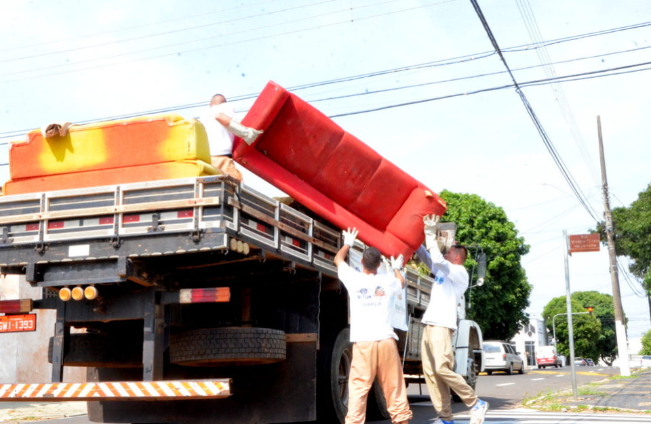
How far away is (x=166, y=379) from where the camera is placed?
696 cm

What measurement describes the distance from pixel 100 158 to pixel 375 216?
2.85m

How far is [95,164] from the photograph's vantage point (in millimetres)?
6691

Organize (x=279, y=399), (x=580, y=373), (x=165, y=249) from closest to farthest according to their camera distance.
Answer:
(x=165, y=249)
(x=279, y=399)
(x=580, y=373)

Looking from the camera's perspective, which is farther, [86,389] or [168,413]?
[168,413]

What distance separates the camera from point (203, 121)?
7723mm

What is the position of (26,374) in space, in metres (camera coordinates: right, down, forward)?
(-7.09, 3.86, 17.53)

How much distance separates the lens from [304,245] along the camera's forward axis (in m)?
7.17

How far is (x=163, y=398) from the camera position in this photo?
19.7 feet

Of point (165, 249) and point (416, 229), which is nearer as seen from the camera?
point (165, 249)

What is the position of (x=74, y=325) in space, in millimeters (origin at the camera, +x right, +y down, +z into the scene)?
(-2361, 1070, 6977)

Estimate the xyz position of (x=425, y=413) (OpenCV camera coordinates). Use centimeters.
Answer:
(147, 296, 1085)

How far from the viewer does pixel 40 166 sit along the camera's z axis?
22.5 feet

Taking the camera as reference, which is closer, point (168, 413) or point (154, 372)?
point (154, 372)

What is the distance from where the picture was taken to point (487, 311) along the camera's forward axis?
43.4 metres

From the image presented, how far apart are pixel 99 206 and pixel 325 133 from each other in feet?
7.88

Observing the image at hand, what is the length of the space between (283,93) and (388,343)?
267 cm

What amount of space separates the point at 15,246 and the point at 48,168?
32.4 inches

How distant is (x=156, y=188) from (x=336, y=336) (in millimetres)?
2796

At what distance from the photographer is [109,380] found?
758 cm

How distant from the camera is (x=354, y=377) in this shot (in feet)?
20.6

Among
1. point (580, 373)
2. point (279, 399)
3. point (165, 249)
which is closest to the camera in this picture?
point (165, 249)

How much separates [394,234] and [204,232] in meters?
2.60
